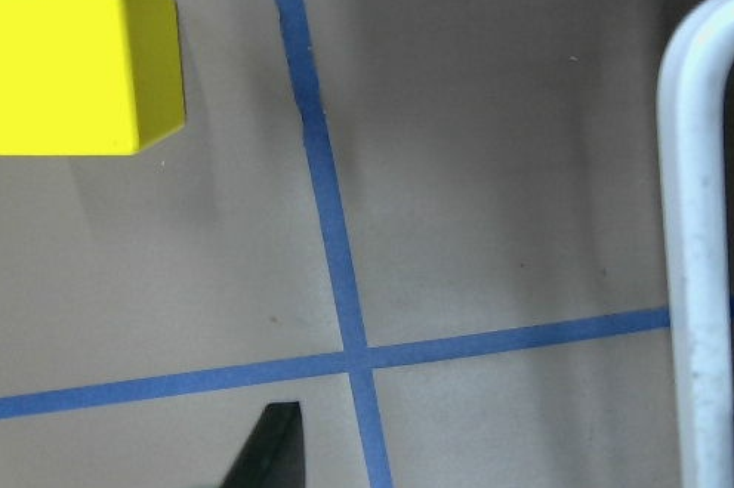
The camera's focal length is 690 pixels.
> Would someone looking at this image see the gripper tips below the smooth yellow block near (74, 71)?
Yes.
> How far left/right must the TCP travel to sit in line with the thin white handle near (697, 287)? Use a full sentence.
Laterally, the thin white handle near (697, 287) lies away from the gripper tips by 1.5 in right.
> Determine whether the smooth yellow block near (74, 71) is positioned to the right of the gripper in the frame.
no
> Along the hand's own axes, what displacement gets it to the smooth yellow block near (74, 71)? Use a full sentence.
The fingertips will meet the smooth yellow block near (74, 71) after a gripper-frame move of 4.9 in left, 2.5 in up and 2.3 in forward.
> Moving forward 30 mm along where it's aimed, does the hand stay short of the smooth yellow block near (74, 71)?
yes
